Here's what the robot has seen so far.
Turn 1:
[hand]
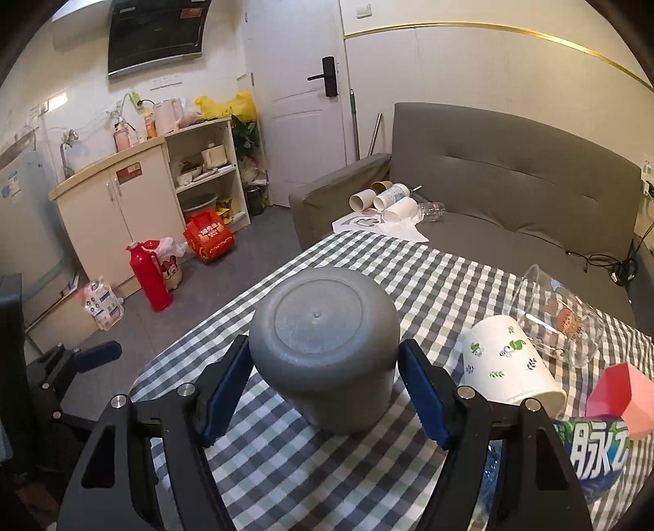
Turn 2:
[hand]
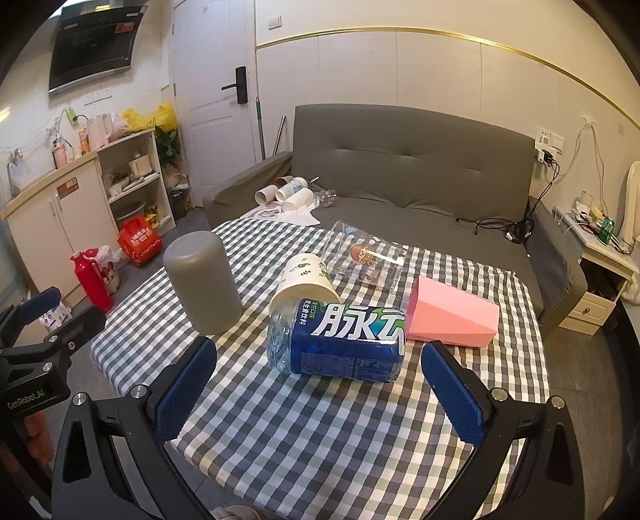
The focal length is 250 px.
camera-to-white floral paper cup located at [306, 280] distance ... 23.1 cm
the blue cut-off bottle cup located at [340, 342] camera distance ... 18.0 cm
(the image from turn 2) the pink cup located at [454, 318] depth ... 20.8 cm
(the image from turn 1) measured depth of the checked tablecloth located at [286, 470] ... 13.0 cm
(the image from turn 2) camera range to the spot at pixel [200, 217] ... 180.6 cm
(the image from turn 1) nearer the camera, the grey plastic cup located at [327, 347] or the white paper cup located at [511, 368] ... the grey plastic cup
